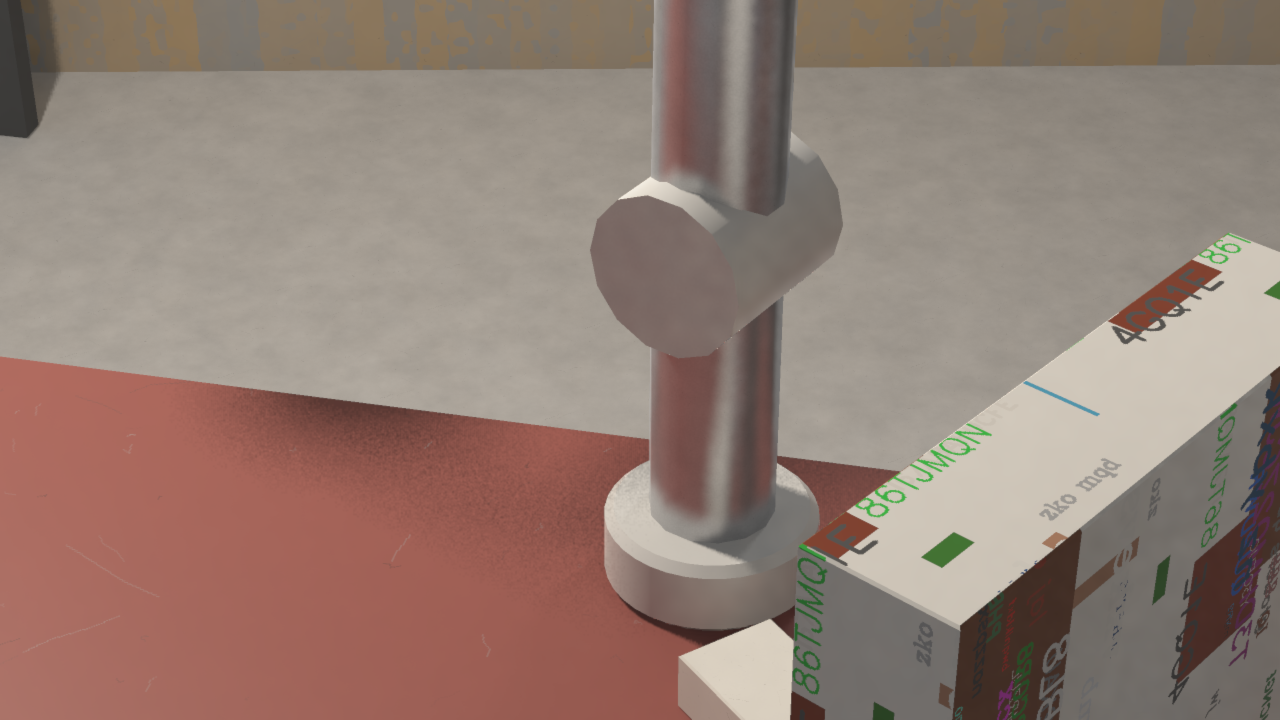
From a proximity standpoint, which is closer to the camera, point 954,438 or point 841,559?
point 841,559

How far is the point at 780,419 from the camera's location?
286.4cm

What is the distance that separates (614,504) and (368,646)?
0.122m

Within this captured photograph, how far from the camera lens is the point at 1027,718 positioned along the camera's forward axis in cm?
66.4

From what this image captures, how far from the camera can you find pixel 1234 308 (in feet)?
2.405

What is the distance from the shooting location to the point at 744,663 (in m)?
1.018

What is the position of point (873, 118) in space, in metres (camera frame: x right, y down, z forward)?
(0.320, -0.331, 3.468)

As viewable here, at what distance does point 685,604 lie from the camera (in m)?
1.067

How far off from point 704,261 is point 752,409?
3.46 inches

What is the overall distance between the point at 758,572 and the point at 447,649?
0.135 metres

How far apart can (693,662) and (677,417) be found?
0.101m

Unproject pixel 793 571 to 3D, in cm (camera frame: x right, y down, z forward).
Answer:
(6.5, 9.0, 107.4)

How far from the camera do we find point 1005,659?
0.639m

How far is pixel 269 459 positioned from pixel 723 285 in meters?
0.299

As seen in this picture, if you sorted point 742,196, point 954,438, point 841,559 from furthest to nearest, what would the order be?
1. point 742,196
2. point 954,438
3. point 841,559

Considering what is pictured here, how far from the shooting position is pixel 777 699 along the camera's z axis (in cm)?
100.0

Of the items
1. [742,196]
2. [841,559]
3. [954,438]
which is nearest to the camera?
[841,559]

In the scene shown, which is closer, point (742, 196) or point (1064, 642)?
point (1064, 642)

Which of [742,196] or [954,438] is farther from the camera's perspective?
[742,196]

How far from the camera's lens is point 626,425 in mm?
2854

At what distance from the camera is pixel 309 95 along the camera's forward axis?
352.2 cm

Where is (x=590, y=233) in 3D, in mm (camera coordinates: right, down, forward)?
(-63, -160, 3208)

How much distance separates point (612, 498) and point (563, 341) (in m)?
1.903
